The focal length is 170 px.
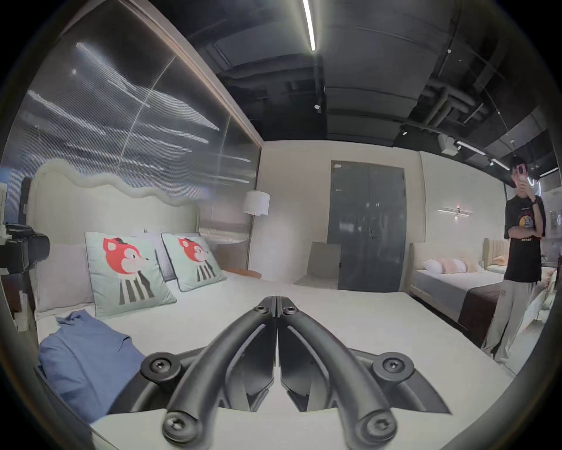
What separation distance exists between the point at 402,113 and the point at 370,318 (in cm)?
266.9

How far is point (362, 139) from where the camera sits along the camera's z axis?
2579mm

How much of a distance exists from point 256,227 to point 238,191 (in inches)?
32.35

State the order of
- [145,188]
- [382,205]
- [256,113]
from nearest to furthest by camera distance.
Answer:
[145,188] → [382,205] → [256,113]

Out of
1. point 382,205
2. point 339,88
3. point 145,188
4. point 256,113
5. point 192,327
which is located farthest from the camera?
point 256,113

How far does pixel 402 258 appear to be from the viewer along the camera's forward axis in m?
2.38

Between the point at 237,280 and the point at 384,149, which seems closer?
the point at 237,280

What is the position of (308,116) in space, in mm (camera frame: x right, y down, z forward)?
(570, -2285, 2979)

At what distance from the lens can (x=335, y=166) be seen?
9.114ft

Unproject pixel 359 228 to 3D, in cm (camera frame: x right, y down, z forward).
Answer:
(132.0, 3.7, 261.6)

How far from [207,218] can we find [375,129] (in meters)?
2.93

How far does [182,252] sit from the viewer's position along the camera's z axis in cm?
93.6

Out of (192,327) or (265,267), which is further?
(265,267)

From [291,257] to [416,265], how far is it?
2.17 metres

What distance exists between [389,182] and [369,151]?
691mm

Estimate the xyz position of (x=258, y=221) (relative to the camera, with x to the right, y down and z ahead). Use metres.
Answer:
(-0.413, -0.089, 3.029)

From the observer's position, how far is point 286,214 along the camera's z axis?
2.92 m

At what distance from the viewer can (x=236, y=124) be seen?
217.2cm

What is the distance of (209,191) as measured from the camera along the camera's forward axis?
5.877 feet

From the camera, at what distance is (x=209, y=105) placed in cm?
152.0

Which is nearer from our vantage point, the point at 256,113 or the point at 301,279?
the point at 301,279

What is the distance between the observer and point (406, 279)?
228.1 centimetres

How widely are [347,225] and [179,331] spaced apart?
269.8cm
